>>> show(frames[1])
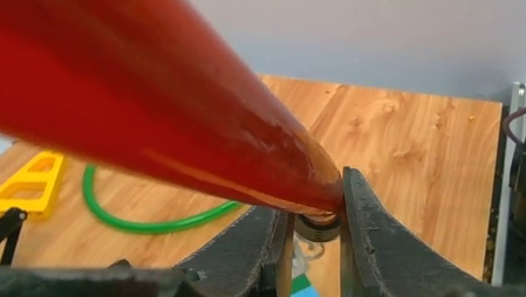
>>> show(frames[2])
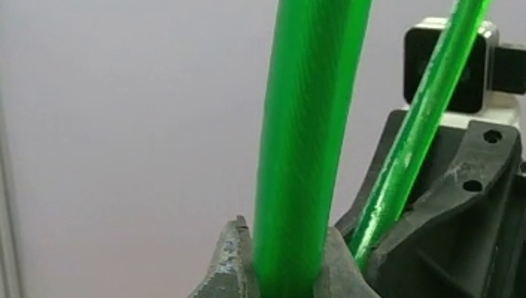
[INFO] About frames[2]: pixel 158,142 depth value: 938 millimetres
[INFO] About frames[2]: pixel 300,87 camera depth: 97 millimetres
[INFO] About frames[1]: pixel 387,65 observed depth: 839 millimetres
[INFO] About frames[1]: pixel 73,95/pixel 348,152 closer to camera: pixel 73,95
